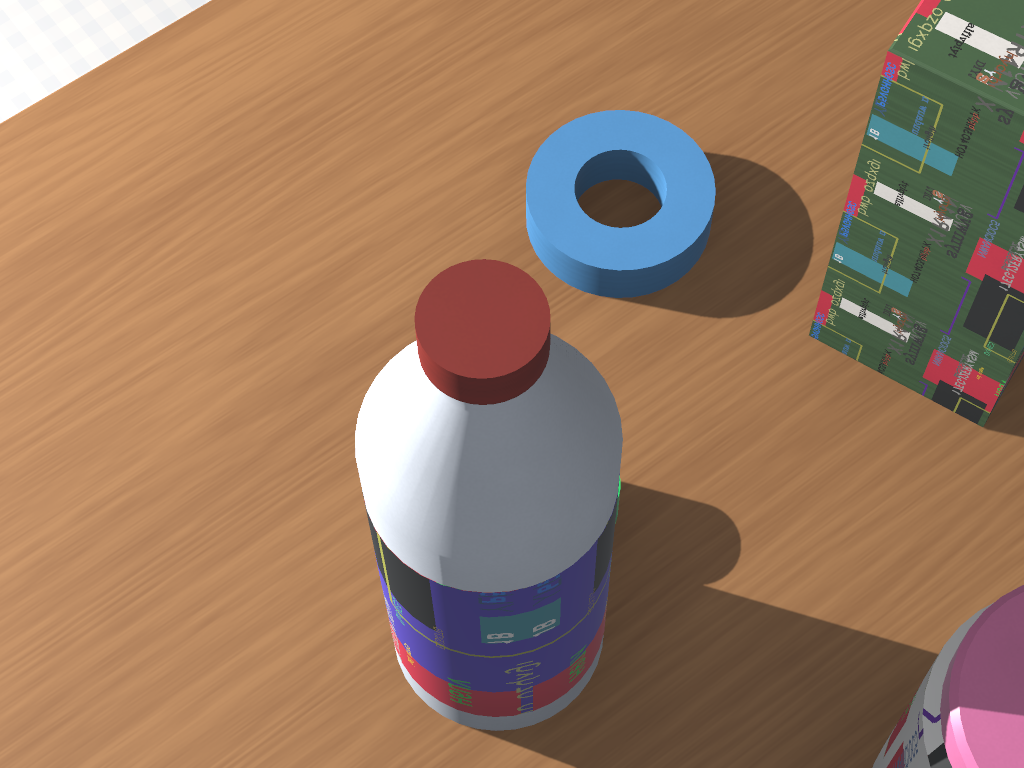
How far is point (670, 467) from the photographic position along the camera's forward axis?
2.027 feet

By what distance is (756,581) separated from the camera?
0.599m

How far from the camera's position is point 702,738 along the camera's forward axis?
0.576 meters

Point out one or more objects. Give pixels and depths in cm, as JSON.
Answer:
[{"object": "bottle", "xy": [491, 500], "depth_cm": 43.9}]

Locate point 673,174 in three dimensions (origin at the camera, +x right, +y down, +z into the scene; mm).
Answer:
(56, -73, 647)

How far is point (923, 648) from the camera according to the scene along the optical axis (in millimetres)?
589

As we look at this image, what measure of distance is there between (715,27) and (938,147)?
19.9 cm

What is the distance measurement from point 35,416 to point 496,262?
0.267 metres

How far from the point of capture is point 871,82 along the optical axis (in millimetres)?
687

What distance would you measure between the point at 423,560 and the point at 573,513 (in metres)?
0.040

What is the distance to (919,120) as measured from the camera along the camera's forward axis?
51.2cm

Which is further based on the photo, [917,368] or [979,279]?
[917,368]

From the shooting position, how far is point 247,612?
596 millimetres

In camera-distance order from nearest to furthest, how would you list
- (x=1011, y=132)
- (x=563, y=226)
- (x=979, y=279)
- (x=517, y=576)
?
(x=517, y=576), (x=1011, y=132), (x=979, y=279), (x=563, y=226)

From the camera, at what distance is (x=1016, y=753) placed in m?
0.452

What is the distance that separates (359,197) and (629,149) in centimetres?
9.8

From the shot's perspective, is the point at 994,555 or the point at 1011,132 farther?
the point at 994,555

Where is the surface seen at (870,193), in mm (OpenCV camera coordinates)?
(106, -56, 552)
